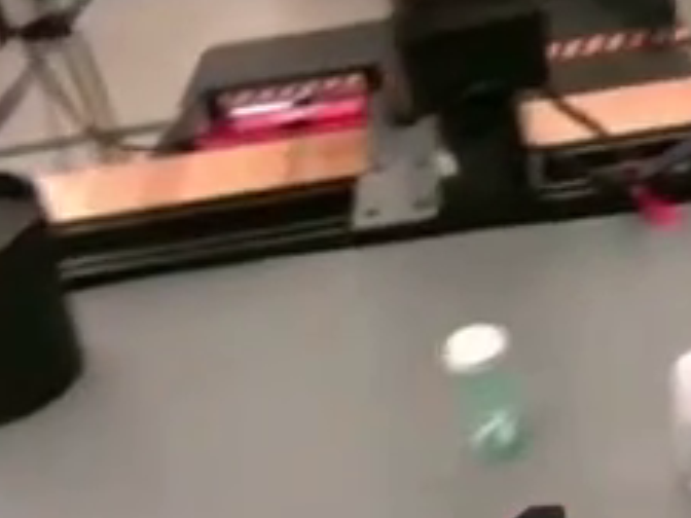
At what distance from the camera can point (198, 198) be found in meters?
0.712

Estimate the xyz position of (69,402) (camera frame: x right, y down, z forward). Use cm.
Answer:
(-14.1, 7.8, 58.0)

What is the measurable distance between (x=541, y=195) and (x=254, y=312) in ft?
0.600

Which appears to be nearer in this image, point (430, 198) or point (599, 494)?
point (599, 494)

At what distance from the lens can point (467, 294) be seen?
570mm

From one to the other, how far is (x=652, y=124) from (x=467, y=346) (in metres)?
0.275

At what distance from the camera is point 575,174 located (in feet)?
2.032

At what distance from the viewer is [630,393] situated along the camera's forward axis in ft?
1.540

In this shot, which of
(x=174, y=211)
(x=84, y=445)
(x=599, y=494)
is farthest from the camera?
(x=174, y=211)

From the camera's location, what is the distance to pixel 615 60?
764mm

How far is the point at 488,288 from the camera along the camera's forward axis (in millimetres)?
570

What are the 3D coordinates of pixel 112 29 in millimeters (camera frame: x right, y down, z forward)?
(-672, -691, 3445)

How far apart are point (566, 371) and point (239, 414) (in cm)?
16.8

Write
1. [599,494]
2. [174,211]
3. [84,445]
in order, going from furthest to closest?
[174,211], [84,445], [599,494]

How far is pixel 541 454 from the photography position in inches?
17.83

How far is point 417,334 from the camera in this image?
55.1cm

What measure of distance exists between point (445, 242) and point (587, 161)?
0.106 meters

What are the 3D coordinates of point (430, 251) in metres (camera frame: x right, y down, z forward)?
(0.053, -0.005, 0.615)

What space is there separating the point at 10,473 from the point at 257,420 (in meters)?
0.122

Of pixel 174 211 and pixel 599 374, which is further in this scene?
pixel 174 211

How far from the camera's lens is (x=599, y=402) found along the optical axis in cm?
46.9

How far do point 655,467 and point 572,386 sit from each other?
70mm
